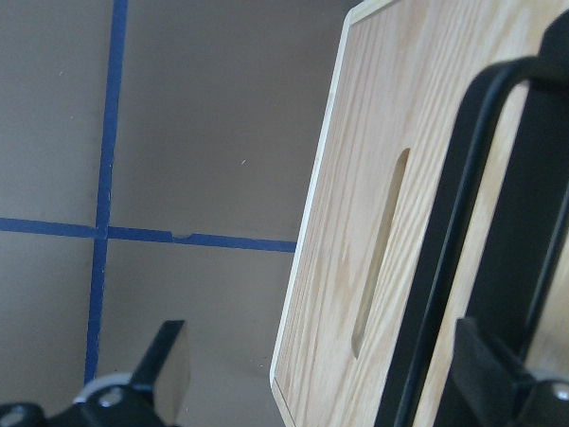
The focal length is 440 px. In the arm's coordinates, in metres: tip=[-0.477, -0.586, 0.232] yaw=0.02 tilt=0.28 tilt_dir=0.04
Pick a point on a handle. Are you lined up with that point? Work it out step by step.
Handle: at (451, 246)
Spot straight below the gripper: (233, 220)
Gap right in the picture ≈ 0.035 m
Gap up in the picture ≈ 0.035 m (measured parallel to the ground, though from here the point appears below the landing spot)
Picture right, in the arm's axes = (cos(yaw), sin(yaw)) = (cos(0.02), sin(0.02)) = (1.000, 0.020)
Picture up, in the arm's axes = (-sin(yaw), cos(yaw)) = (-0.020, 1.000)
Move = gap right × picture right + gap up × picture up = 0.035 × (1.000, 0.020) + 0.035 × (-0.020, 1.000) = (0.034, 0.036) m
New position = tip + move = (-0.477, -0.586) + (0.034, 0.036) = (-0.443, -0.550) m
Length of the move = √(0.034² + 0.036²) = 0.050 m
Lined up (within 0.02 m)? 0.050 ≥ 0.02, so no
